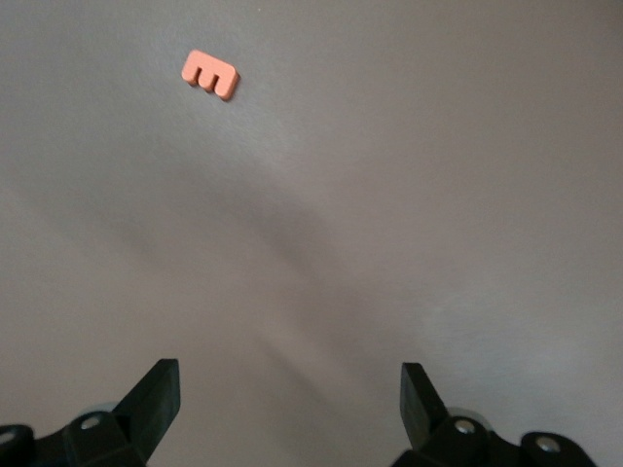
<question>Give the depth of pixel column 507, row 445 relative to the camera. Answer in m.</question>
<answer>It's roughly 0.104m from the lens.</answer>
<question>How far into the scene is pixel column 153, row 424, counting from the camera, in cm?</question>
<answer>12.8cm from the camera.</answer>
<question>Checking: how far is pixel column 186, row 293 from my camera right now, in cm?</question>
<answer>I'd estimate 25.2cm.</answer>
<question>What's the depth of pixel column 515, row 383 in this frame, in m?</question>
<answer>Its depth is about 0.250m.</answer>
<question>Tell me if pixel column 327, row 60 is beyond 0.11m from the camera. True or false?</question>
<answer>True.</answer>
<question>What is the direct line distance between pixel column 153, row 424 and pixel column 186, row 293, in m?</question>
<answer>Approximately 0.130m.</answer>
